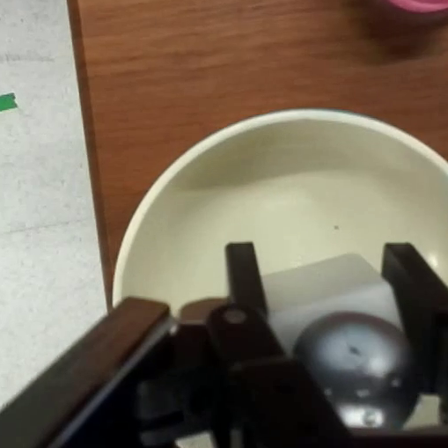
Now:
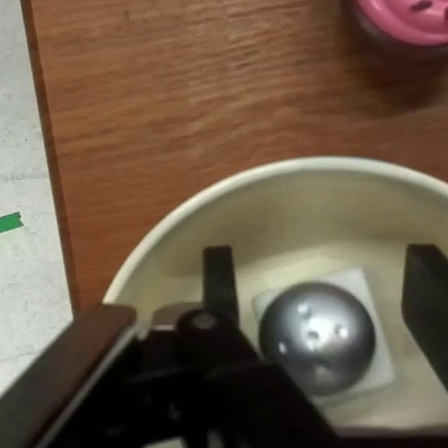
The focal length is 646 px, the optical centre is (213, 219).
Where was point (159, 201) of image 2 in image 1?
[176, 124]
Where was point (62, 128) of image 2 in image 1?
[93, 53]
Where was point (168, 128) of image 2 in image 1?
[188, 59]
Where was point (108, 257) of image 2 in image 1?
[127, 168]
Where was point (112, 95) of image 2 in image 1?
[140, 25]
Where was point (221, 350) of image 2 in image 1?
on the gripper
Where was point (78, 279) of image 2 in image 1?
[102, 189]
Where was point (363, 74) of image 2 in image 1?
[361, 24]
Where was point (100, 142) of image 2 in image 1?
[128, 67]
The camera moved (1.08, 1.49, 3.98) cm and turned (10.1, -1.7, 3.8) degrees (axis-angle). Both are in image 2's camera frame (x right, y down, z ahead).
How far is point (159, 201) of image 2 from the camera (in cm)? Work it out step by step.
Match in image 1: (176, 124)
Lens distortion: small
Without the rotation = (176, 124) rotated by (-10.1, 1.7, -3.8) degrees = (193, 241)
Shift in y = 241 - 201 = 40 px
Pixels from centre = 241 - 219 = 22 px
Depth = (focal length × move down - pixels from centre × move ahead) / shift = (646 × 1.49 - 22 × 3.98) / 40 = (962.54 - 87.56) / 40 = 874.98 / 40 = 21.9 cm
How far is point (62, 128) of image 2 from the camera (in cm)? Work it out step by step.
Match in image 1: (93, 53)
Lens distortion: small
Without the rotation = (93, 53) rotated by (-10.1, 1.7, -3.8) degrees = (109, 178)
Shift in y = 178 - 128 = 50 px
Pixels from centre = 178 - 219 = -41 px
Depth = (focal length × move down - pixels from centre × move ahead) / shift = (646 × 1.49 - (-41) × 3.98) / 50 = (962.54 - (-163.18)) / 50 = 1125.72 / 50 = 22.5 cm
